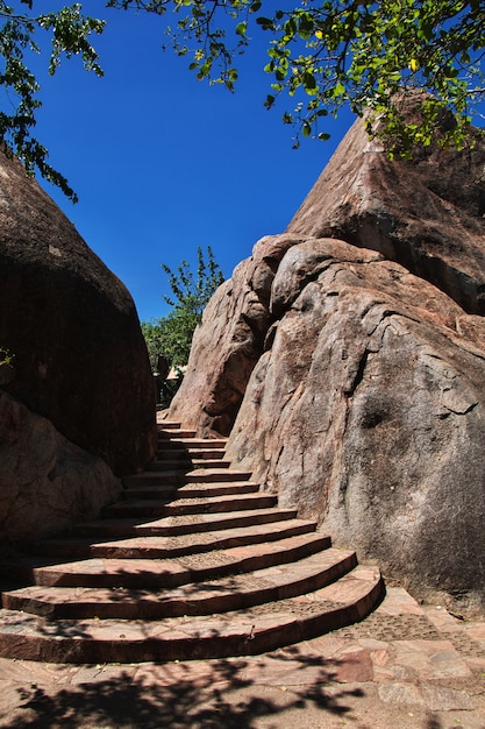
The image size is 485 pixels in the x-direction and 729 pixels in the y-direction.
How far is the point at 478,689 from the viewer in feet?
13.3

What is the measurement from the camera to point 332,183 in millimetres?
12758

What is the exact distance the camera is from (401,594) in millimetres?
6020

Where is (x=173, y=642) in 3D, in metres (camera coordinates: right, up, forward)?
(-0.59, -2.38, 4.36)

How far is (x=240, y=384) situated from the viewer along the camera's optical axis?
11.4 metres

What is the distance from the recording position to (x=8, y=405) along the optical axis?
5.91 meters

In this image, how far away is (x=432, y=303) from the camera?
9.37 metres

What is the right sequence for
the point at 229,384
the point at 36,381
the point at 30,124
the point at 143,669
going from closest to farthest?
the point at 143,669 → the point at 30,124 → the point at 36,381 → the point at 229,384

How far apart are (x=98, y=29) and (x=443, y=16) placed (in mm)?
4027

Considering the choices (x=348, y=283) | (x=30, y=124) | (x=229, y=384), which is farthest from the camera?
(x=229, y=384)

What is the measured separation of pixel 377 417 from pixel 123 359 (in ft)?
13.0

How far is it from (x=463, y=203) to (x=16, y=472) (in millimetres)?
11284

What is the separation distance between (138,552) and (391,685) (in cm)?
288

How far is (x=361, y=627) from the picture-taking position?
5203 millimetres

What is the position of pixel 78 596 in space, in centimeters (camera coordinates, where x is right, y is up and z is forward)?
(-156, -221, 484)

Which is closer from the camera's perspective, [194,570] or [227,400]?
[194,570]

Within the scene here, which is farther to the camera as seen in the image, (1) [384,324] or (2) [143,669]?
(1) [384,324]

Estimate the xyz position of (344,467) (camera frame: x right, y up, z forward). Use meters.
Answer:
(1.44, -1.45, 7.16)

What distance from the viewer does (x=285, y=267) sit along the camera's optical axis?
984 centimetres

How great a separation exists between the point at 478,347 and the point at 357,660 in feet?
19.0

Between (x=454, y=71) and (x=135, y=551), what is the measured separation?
23.4ft

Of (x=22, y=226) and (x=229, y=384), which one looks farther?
(x=229, y=384)

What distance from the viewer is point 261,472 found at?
8586mm
